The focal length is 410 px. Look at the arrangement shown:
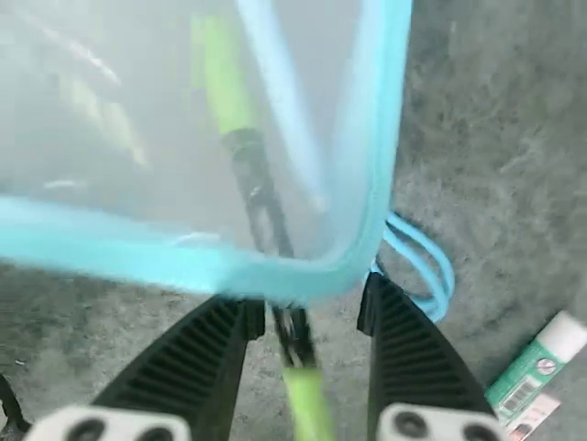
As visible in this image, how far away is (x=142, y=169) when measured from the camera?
20.9 centimetres

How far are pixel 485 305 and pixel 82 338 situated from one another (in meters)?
0.24

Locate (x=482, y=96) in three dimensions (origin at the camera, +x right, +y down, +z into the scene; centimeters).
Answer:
(8.9, -6.1, 20.5)

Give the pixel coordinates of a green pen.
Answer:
(303,396)

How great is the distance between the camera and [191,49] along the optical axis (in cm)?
19.2

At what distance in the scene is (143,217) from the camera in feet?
0.73

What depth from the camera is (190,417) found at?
0.259 ft

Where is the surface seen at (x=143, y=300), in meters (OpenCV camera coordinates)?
(-0.092, 0.046, 0.241)

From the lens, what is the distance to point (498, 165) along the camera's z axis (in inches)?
8.49

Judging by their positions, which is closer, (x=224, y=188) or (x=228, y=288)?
(x=228, y=288)

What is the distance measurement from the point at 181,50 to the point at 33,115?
0.08 meters

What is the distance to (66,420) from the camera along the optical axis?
0.232 feet

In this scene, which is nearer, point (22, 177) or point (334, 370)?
point (22, 177)

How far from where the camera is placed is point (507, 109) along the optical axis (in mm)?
207

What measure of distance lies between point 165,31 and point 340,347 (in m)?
0.20

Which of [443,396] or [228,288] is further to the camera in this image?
[228,288]

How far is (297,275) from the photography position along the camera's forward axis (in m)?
0.12

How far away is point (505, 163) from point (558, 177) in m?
0.03
